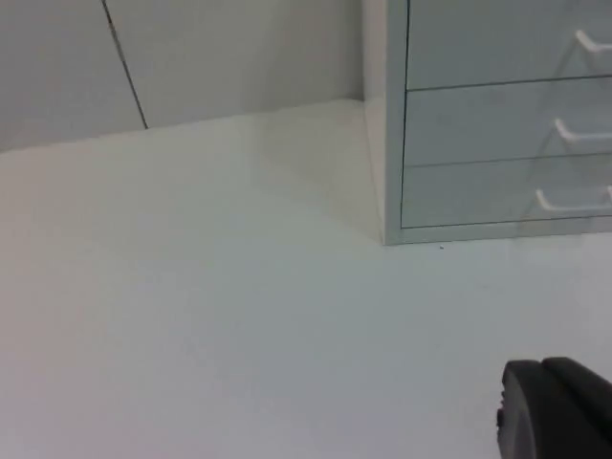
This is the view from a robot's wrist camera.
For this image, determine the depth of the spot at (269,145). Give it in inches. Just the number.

28.5

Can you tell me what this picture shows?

A grey cabinet with pale-handled drawers stands on a plain, pale surface in front of a grey panel, with a dark object poking in at the lower right corner.

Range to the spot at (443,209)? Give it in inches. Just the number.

21.7

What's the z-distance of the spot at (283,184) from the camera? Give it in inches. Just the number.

26.2

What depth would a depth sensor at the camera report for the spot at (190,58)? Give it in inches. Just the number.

28.0

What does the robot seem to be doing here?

Possibly approaching a drawer cabinet

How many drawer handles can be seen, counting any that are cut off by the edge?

Three drawer handles can be seen.

